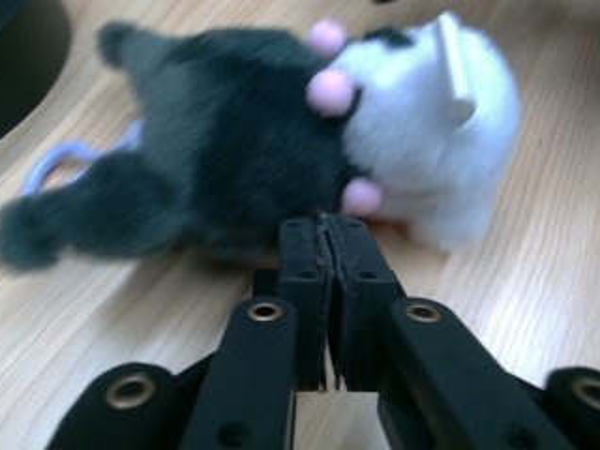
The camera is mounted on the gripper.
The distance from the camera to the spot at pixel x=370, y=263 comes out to 80 mm.
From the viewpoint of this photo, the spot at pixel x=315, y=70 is 94 mm away.
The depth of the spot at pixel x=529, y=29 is 188 mm.
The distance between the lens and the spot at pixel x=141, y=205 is 93 mm.
